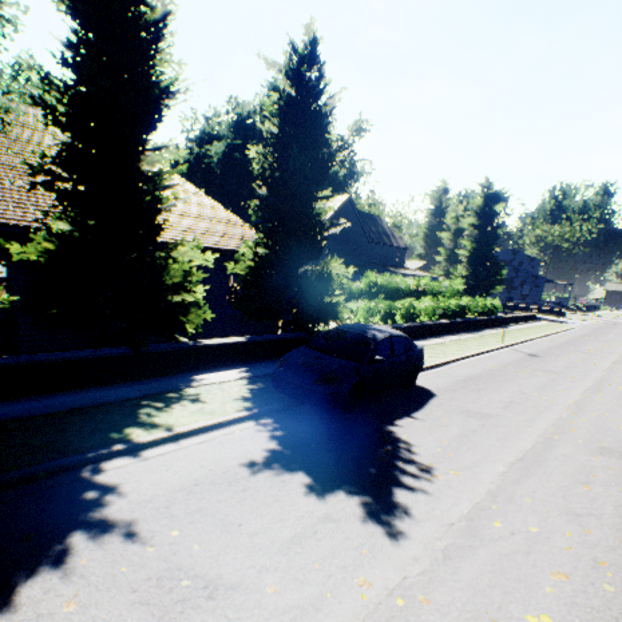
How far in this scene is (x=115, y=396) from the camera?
868 centimetres

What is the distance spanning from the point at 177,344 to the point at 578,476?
909 centimetres

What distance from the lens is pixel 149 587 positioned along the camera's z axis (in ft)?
12.3

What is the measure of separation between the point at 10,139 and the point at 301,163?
29.7ft

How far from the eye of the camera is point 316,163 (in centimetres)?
1488

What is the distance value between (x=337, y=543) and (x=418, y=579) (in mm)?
931

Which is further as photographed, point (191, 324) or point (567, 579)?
point (191, 324)

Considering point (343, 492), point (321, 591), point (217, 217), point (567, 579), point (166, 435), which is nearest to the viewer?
point (321, 591)

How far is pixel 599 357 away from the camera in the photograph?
2074cm

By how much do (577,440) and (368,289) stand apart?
24105mm

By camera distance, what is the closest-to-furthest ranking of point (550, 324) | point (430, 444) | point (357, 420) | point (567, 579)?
1. point (567, 579)
2. point (430, 444)
3. point (357, 420)
4. point (550, 324)

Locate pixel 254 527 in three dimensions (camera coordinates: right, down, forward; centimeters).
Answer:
(-66, 254, 479)

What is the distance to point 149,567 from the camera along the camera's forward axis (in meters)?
4.00

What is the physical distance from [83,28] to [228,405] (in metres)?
9.17

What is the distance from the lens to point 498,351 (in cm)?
2015

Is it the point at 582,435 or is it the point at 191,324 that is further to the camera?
the point at 191,324

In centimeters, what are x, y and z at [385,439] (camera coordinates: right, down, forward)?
(140, 243, 784)

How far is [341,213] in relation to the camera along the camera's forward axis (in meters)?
48.3

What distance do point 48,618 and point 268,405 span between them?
5.74 metres

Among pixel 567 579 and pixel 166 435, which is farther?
pixel 166 435

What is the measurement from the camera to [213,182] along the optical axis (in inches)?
2361

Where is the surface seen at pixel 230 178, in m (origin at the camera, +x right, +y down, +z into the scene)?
(-10.63, -17.19, 58.21)

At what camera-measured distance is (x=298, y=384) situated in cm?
896
